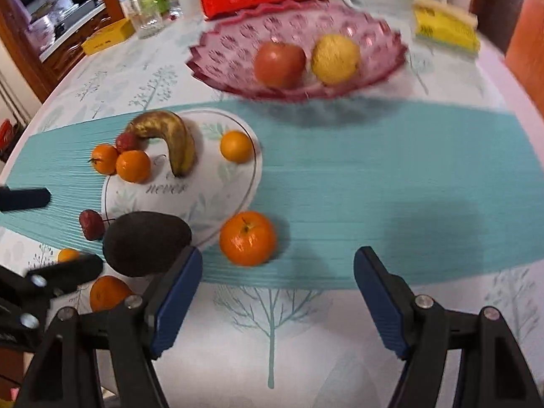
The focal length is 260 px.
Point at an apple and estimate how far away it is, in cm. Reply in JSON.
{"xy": [280, 62], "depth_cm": 28.0}
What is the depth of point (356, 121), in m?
0.284
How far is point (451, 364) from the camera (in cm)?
13.5
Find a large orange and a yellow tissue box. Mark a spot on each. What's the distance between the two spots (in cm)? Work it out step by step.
Large orange: pixel (247, 238), depth ≈ 18.5 cm
Yellow tissue box: pixel (117, 32), depth ≈ 53.8 cm
Gap in the image plane ≈ 64.6 cm
Depth gap = 53.8 - 18.5 = 35.3 cm
Distance = √(gap in the image plane² + depth gap²) = √(64.6² + 35.3²) = 73.6 cm
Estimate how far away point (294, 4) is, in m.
0.356
